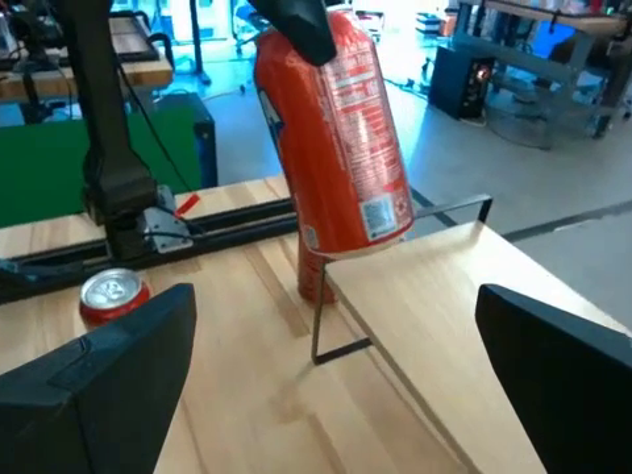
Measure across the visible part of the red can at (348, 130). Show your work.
True size ≈ 5.8 cm
Edges: (279, 149), (391, 119)
Size in the image = √((391 − 279)² + (149 − 119)²) = 116 px
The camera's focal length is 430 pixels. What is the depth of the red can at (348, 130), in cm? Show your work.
Depth = focal length × true size ÷ size in the image = 430 × 5.8 ÷ 116 = 21.5 cm
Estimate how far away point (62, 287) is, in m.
0.574
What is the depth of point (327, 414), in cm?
44.1
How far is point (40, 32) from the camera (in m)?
1.287
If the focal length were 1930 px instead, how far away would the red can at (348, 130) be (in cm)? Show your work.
Depth = focal length × true size ÷ size in the image = 1930 × 5.8 ÷ 116 = 96.5 cm
